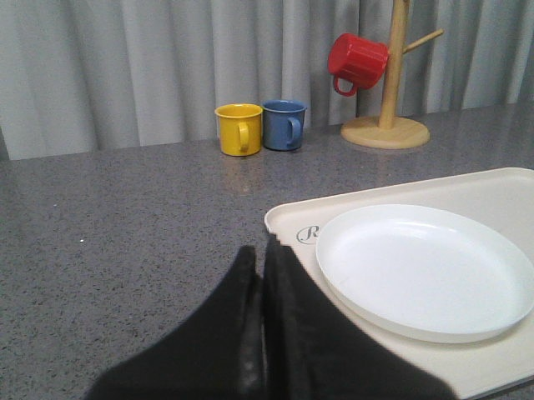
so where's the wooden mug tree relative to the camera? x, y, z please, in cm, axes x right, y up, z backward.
(20.9, 8.7, -71.0)
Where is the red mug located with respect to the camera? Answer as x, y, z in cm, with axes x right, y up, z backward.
(13.4, 18.5, -61.8)
